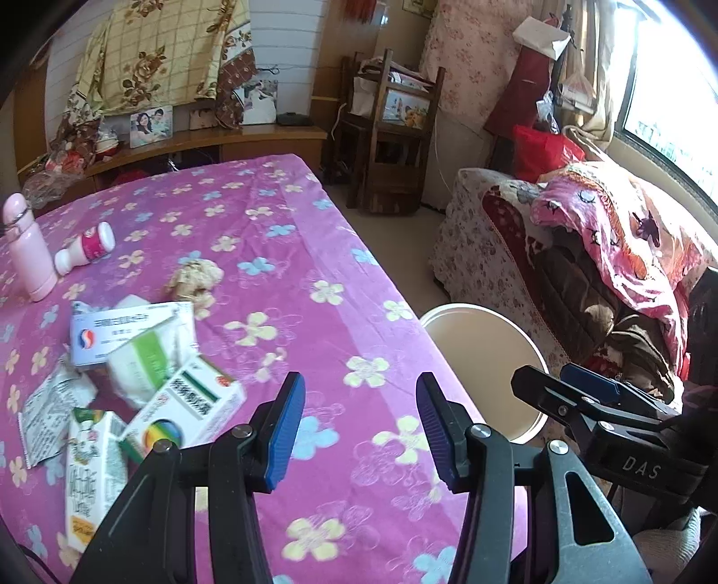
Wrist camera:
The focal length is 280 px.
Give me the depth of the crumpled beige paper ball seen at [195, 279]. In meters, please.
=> roughly 0.242m
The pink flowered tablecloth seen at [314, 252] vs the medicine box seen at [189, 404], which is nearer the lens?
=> the medicine box
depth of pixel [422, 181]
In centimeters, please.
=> roughly 139.8cm
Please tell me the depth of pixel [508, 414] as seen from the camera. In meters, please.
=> roughly 0.450m
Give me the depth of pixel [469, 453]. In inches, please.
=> roughly 2.8in
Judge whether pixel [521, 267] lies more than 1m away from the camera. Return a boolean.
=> false
